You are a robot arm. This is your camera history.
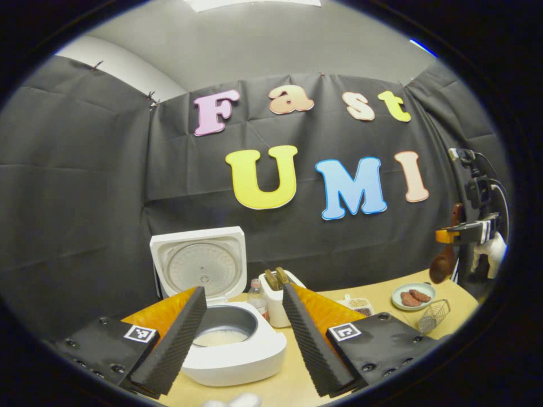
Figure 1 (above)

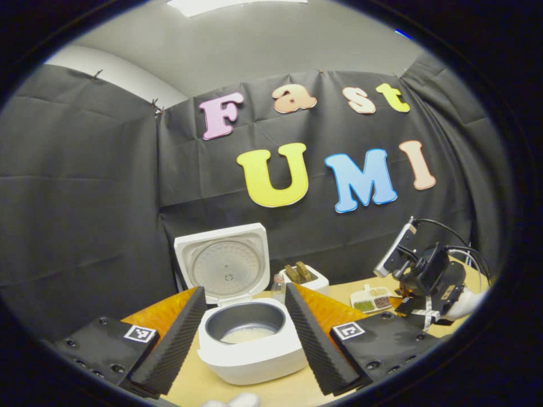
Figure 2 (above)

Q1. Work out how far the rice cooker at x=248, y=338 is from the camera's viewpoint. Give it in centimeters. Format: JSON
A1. {"estimate_cm": 41.9}

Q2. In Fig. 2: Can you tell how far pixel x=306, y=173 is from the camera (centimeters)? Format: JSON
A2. {"estimate_cm": 91.0}

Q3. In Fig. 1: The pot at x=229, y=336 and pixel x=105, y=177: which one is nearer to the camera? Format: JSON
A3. {"estimate": "pot at x=229, y=336"}

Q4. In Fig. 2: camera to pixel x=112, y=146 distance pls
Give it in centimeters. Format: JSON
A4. {"estimate_cm": 63.6}

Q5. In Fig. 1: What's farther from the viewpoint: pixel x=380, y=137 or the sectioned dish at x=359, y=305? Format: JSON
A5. {"estimate": "pixel x=380, y=137"}

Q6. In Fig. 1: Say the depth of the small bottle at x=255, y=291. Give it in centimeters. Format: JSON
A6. {"estimate_cm": 54.2}

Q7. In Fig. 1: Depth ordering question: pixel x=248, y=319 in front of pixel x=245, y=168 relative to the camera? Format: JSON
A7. {"estimate": true}

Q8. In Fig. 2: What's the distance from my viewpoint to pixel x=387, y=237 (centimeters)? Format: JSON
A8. {"estimate_cm": 82.6}

